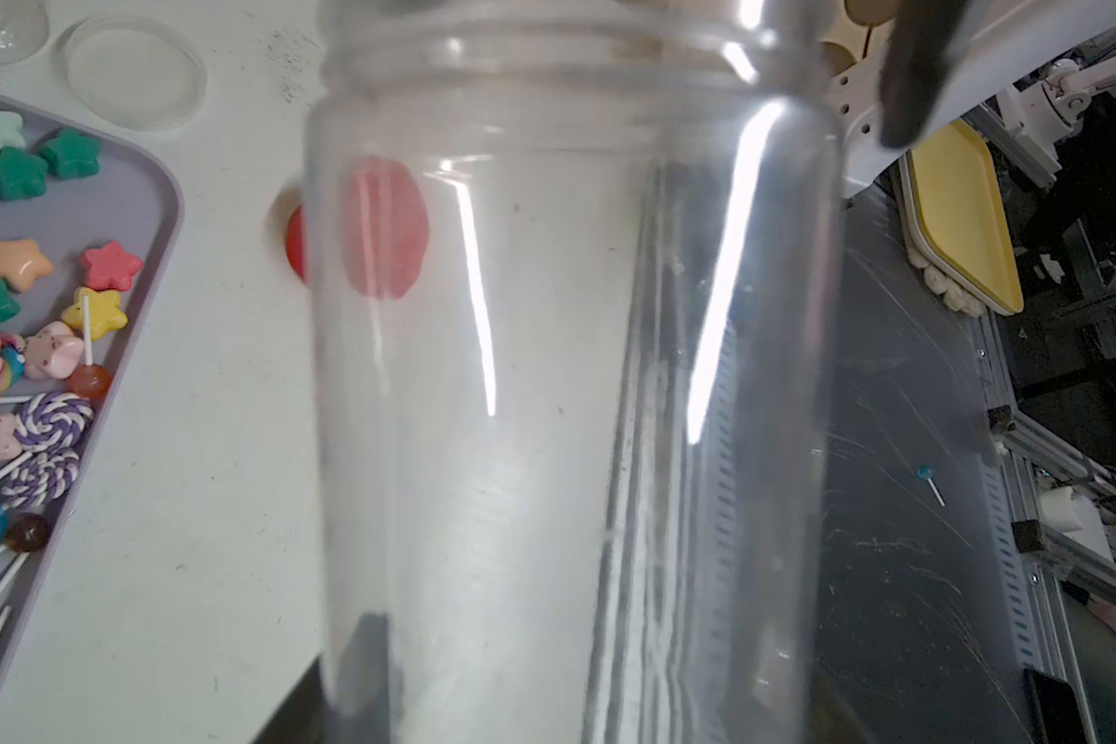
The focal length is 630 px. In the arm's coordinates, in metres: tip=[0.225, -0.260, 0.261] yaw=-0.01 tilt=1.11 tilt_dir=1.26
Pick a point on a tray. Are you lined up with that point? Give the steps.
Tray: at (160, 203)
Going straight down, the gripper lands at: (281, 687)
Gap right in the picture: about -0.108 m
Gap up in the picture: about 0.204 m
Picture right, in the arm's axes = (cos(yaw), sin(yaw)) = (cos(-0.01), sin(-0.01)) = (1.000, -0.010)
Picture up, in the arm's axes = (-sin(yaw), cos(yaw)) = (0.010, 1.000)
Move = gap right * picture right + gap up * picture up = -0.108 * (1.000, -0.010) + 0.204 * (0.010, 1.000) = (-0.106, 0.205) m
Target = tip + move = (0.225, -0.260) + (-0.106, 0.205) = (0.119, -0.055) m
Length of the move = sqrt((-0.106)^2 + 0.205^2) = 0.231 m
Lined up (within 0.02 m)? 0.231 >= 0.02, so no
